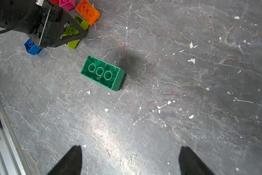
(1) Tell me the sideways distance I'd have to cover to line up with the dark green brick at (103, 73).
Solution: left by 49 mm
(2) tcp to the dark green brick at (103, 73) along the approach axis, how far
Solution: around 139 mm
